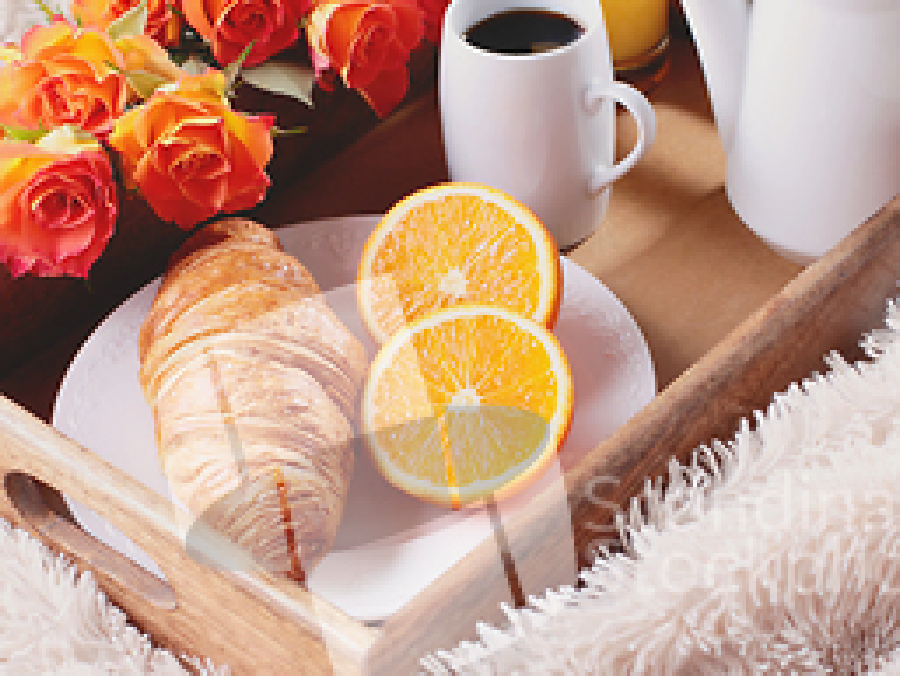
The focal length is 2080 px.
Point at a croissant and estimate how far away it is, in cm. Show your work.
Pixel: (253, 394)
Edge pixels: (215, 222), (295, 579)
Apparent size = sqrt((295 - 215)^2 + (579 - 222)^2) = 366 px
Actual size ≈ 12.5 cm
Depth = focal length * actual size / apparent size = 2080 * 12.5 / 366 = 71.0 cm
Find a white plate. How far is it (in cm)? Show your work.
Pixel: (376, 513)
Edge pixels: (61, 429), (642, 408)
Apparent size = sqrt((642 - 61)^2 + (429 - 408)^2) = 581 px
Actual size ≈ 20.3 cm
Depth = focal length * actual size / apparent size = 2080 * 20.3 / 581 = 72.7 cm
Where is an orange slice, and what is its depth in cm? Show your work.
Pixel: (467, 404)
Edge pixels: (369, 450), (565, 359)
Apparent size = sqrt((565 - 369)^2 + (450 - 359)^2) = 216 px
Actual size ≈ 7.3 cm
Depth = focal length * actual size / apparent size = 2080 * 7.3 / 216 = 70.3 cm
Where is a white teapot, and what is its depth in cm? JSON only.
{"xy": [852, 15], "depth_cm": 72.4}
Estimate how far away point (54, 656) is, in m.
0.71
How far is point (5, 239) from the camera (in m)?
0.73
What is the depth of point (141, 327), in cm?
75.8
